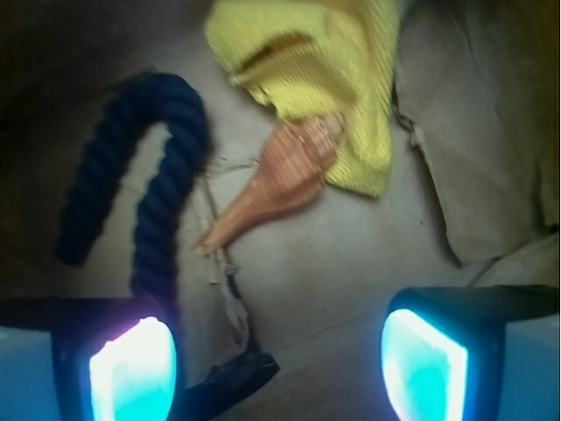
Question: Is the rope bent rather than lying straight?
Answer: Yes, it curves over into a hook shape.

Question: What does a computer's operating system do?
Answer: It manages the computer's hardware and lets other programs run on it.

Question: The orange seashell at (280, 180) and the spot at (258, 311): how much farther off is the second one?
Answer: Approx. 2.2 cm.

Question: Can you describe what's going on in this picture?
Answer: An orange-brown spiral seashell lies on a pale surface, with its wide end next to a crumpled yellow cloth. A thick, dark blue twisted rope is bent into a hook shape to its left, and a dull brownish-grey sheet of material lies on the right. Two gripper fingers with glowing cyan tips reach in from the bottom corners.

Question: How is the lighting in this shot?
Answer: Dim, with dark corners and bright cyan glare near the bottom.

